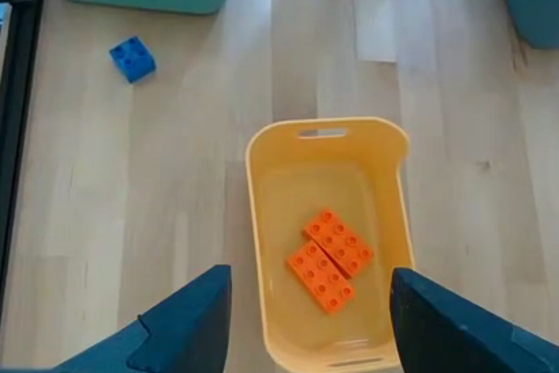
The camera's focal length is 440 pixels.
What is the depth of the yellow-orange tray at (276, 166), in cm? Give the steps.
Real span ≈ 14.3 cm
Opposite edges: (255, 250), (410, 244)
Apparent span = sqrt((410 - 255)^2 + (250 - 244)^2) = 155 px
Distance = focal length * real span / apparent span = 440 * 14.3 / 155 = 40.6 cm
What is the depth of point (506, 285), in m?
0.445
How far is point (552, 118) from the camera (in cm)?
50.2
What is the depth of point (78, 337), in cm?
38.8
